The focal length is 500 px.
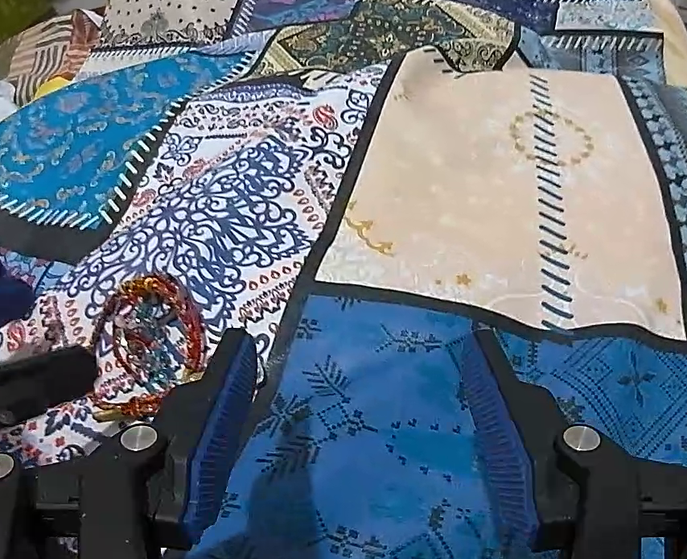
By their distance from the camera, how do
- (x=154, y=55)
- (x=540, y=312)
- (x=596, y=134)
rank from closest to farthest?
(x=540, y=312)
(x=596, y=134)
(x=154, y=55)

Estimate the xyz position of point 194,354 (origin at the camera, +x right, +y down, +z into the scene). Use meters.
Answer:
(-0.056, 0.029, 0.181)

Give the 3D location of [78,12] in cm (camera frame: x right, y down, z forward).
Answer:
(-59.7, -57.0, 87.1)

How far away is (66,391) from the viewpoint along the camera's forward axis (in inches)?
5.33

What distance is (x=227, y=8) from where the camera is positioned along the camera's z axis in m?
0.548

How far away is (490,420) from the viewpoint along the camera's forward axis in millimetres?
100

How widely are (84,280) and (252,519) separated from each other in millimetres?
141

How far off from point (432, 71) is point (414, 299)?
19.3 centimetres

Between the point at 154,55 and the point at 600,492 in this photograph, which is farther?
the point at 154,55

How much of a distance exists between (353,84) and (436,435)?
0.205 metres

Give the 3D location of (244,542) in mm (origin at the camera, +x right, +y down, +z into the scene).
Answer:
(-27, 74, 123)

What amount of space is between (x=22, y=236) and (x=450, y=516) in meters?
0.322

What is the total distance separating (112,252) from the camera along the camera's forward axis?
21.8 cm

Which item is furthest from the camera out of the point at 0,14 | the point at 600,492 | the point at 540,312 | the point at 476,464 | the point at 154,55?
the point at 0,14

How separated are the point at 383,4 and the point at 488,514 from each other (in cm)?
45.6

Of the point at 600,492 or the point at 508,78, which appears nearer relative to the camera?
the point at 600,492

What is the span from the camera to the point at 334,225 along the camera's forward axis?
0.739 feet

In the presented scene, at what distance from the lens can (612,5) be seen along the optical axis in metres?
0.460

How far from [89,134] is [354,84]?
22.2cm

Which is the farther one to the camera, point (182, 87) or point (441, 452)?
point (182, 87)

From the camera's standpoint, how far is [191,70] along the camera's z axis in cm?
43.2

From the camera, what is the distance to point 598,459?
0.236ft

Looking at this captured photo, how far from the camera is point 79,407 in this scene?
0.567 ft
